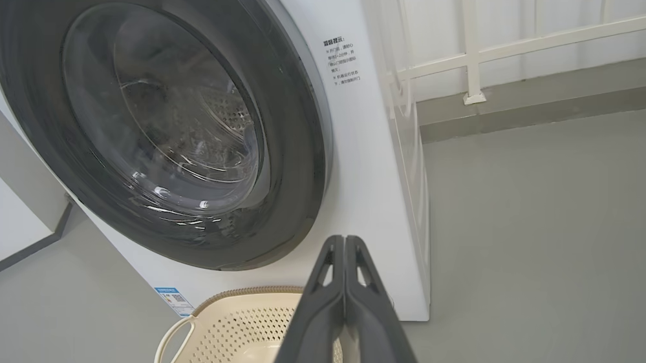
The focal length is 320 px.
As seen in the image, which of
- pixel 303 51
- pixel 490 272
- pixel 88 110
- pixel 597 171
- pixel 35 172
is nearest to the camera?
pixel 303 51

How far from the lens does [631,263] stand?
1.632 feet

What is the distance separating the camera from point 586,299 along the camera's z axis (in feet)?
1.557

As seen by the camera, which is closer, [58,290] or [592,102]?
[592,102]

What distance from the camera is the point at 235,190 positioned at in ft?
1.496

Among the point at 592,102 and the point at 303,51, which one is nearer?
the point at 303,51

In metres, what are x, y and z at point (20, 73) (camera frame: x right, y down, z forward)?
(-0.380, -0.136, 0.397)

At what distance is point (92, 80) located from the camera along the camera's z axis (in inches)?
17.31

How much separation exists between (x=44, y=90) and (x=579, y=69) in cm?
135.9

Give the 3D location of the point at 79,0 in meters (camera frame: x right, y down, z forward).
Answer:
(-0.256, -0.191, 0.336)

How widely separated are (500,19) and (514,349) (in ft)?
2.930

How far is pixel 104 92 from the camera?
0.455 meters

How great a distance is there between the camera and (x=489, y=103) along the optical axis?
100.6 cm

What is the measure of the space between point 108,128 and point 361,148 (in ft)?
1.264

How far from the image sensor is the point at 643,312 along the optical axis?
42.6 centimetres

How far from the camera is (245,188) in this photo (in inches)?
17.14

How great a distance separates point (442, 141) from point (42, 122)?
3.318 ft

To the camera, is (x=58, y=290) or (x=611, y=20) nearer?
(x=611, y=20)

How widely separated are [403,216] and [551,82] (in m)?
0.948

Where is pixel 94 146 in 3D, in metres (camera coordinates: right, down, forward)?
(-0.345, -0.053, 0.483)

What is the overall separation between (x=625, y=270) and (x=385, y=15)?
56.4 cm

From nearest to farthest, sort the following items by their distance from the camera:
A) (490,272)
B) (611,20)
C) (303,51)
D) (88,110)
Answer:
(303,51) < (88,110) < (490,272) < (611,20)

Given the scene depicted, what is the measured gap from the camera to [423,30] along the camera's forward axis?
94.6cm
